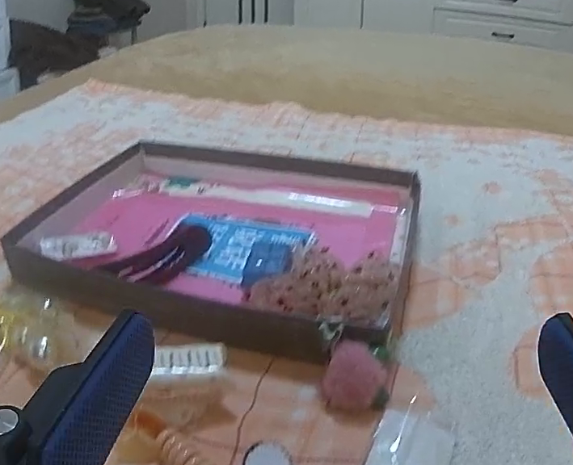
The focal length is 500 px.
Looking at this photo, is the point at x=61, y=245 or the point at x=204, y=199 farther from where the picture was taken?
the point at x=204, y=199
What is the true 3D distance from the point at x=504, y=255 to the point at x=558, y=92? A rough figure will do.
757 millimetres
Give me the range from the camera to the point at x=334, y=182. A rough figure will do.
479 millimetres
Distance of the point at x=558, y=92 from the lens? A rough figure will do.
931 millimetres
